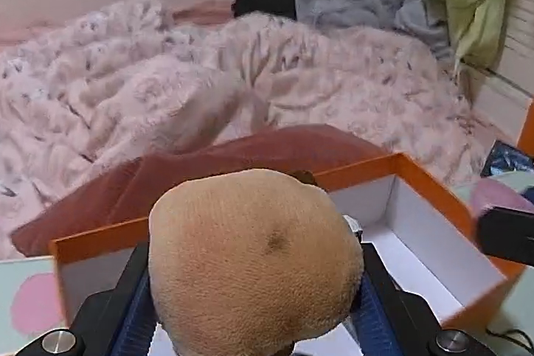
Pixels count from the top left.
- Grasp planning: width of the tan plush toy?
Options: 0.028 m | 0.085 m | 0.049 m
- 0.049 m
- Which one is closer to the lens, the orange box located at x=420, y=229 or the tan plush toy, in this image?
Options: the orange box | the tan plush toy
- the tan plush toy
